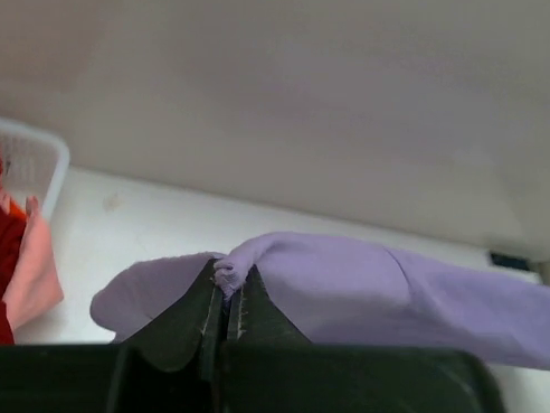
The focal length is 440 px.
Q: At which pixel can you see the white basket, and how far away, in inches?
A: x=34, y=151, 22.2 in
